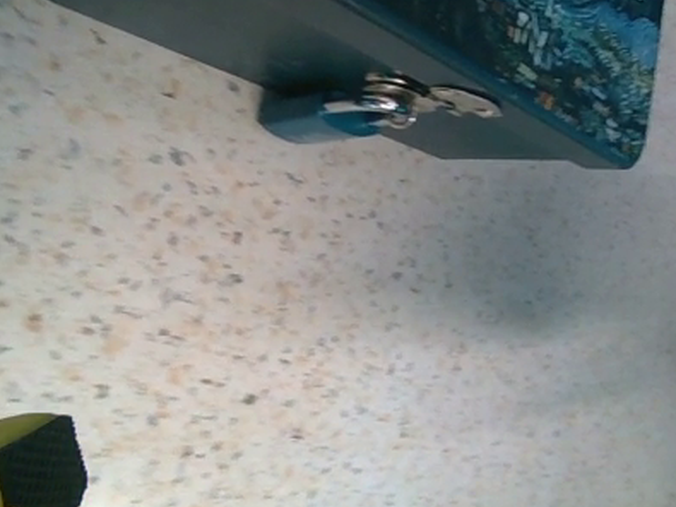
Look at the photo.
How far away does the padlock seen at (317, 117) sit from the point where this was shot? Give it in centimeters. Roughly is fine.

18 cm or so.

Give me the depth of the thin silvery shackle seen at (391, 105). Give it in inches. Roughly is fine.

Somewhere near 7 in.

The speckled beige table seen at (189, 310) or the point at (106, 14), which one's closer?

The point at (106, 14) is in front.

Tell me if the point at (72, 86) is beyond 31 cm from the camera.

Nope

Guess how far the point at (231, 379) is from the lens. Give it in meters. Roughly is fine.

About 0.20 m from the camera.

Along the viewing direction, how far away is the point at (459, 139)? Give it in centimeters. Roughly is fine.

21 cm, roughly.

